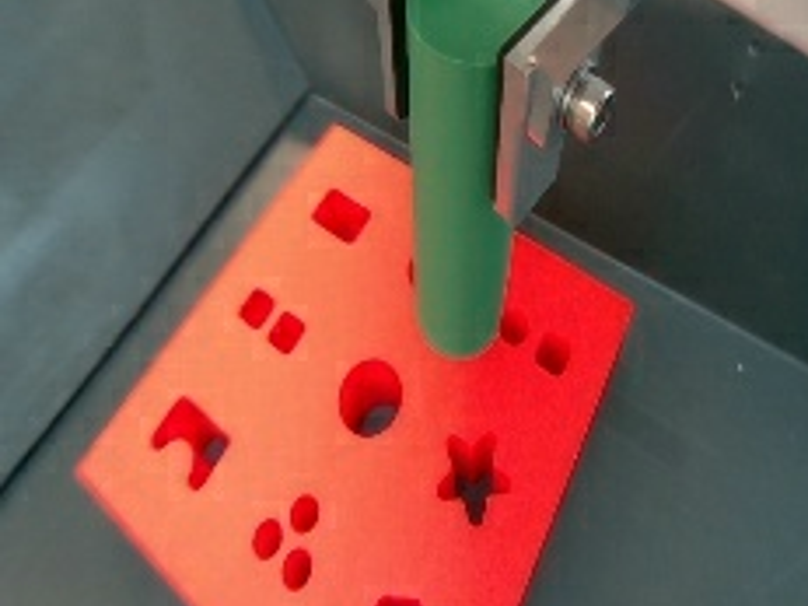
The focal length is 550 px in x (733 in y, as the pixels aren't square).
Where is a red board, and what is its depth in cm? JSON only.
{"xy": [295, 460], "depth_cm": 29.1}
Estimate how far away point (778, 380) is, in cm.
34.5
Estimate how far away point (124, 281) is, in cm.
38.9
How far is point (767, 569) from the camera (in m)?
0.298
